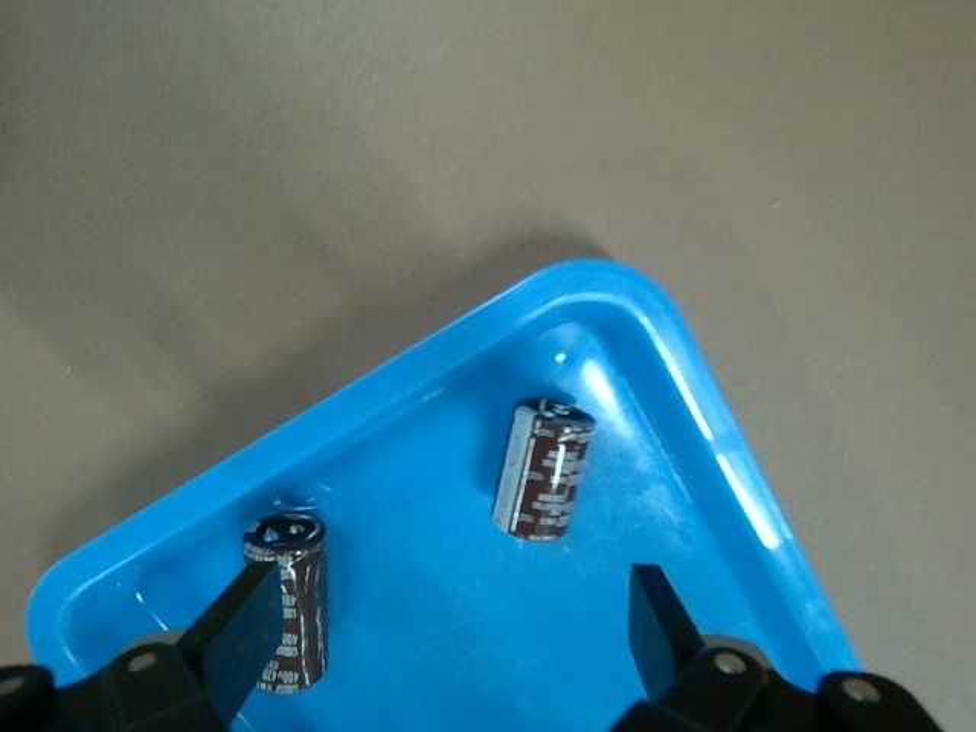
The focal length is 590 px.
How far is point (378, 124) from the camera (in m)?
0.20
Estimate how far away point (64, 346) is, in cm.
21.7
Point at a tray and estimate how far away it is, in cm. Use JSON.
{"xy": [465, 626], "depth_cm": 24.9}
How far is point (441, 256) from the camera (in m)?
0.22
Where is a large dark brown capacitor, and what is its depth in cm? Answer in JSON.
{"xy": [290, 540], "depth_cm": 21.3}
